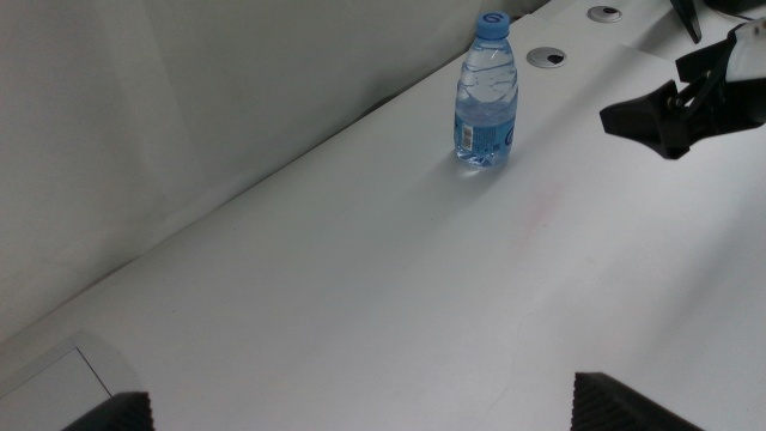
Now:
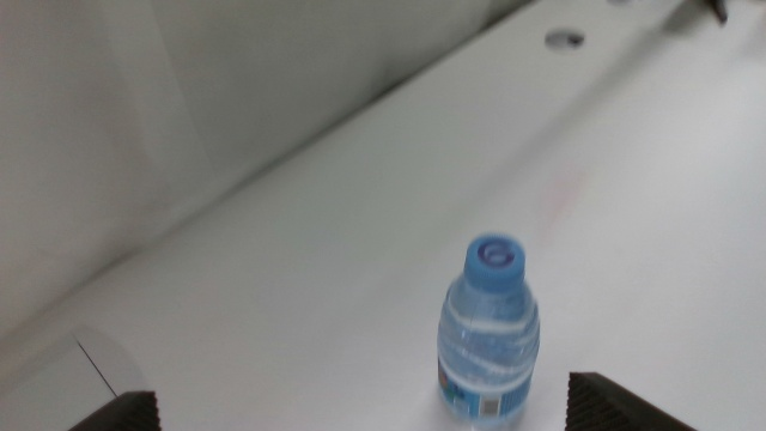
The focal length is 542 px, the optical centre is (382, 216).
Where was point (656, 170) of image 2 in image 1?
[629, 182]
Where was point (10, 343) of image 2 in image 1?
[11, 346]
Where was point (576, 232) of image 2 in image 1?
[552, 241]
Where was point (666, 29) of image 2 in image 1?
[643, 46]
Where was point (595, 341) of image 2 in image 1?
[567, 344]
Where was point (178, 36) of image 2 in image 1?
[175, 56]
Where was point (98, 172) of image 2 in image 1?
[98, 184]
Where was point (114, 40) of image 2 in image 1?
[114, 60]
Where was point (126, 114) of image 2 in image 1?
[124, 129]
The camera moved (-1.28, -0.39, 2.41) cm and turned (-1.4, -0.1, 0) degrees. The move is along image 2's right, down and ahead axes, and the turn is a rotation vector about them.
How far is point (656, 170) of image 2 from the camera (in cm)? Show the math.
Same point in image 1: (629, 182)
Lens distortion: small
With the camera's turn undone = (629, 182) rotated by (1.4, 0.1, 0) degrees = (631, 169)
Shift in x = 631 - 656 = -25 px
Pixels from centre = 631 - 382 = 249 px
Depth = (focal length * move right - pixels from centre * move ahead) / shift = (542 * (-1.28) - 249 * 2.41) / (-25) = (-693.76 - 600.09) / (-25) = -1293.85 / (-25) = 51.8 cm
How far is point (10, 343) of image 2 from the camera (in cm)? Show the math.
Same point in image 1: (11, 346)
Lens distortion: small
With the camera's turn undone = (11, 346) rotated by (1.4, 0.1, 0) degrees = (14, 332)
Shift in y = 332 - 343 = -11 px
Pixels from centre = 332 - 216 = 116 px
Depth = (focal length * move down - pixels from centre * move ahead) / shift = (542 * (-0.39) - 116 * 2.41) / (-11) = (-211.38 - 279.56) / (-11) = -490.94 / (-11) = 44.6 cm
